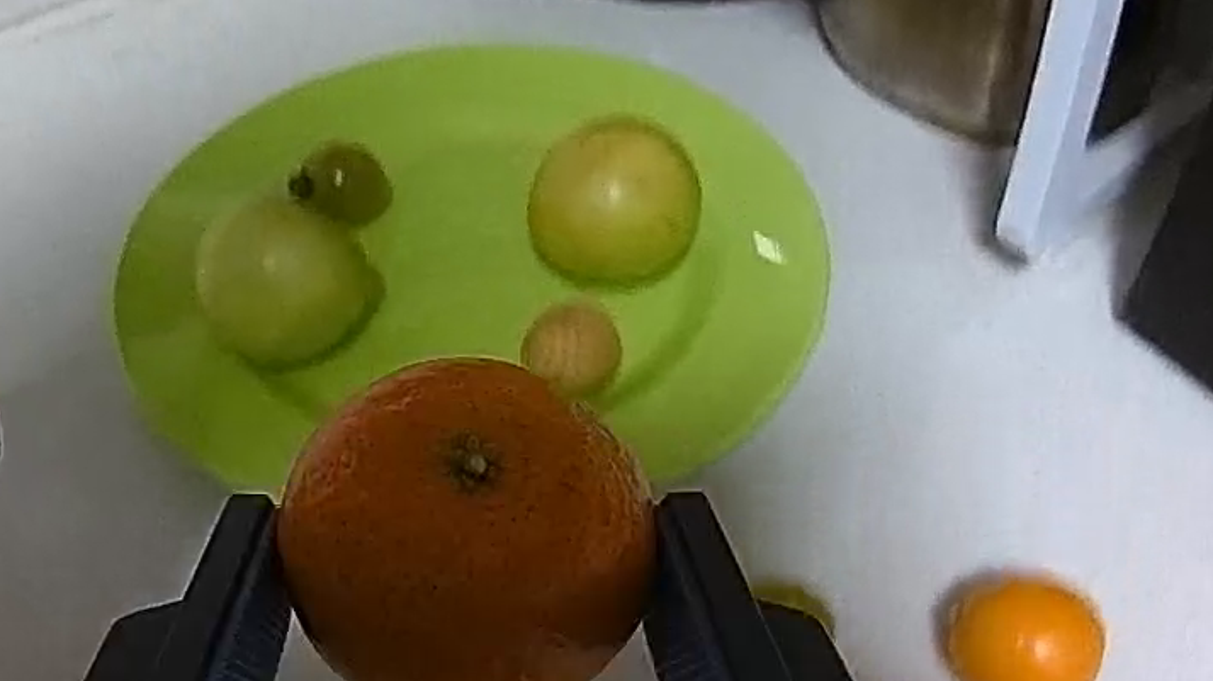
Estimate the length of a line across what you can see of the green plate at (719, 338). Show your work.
Actual span ~ 22.0 cm
Edge pixels: (117, 271), (827, 265)
Span in pixels = sqrt((827 - 117)**2 + (271 - 265)**2) = 710 px
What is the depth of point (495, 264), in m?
0.333
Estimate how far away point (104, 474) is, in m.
0.284
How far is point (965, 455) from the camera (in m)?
0.265
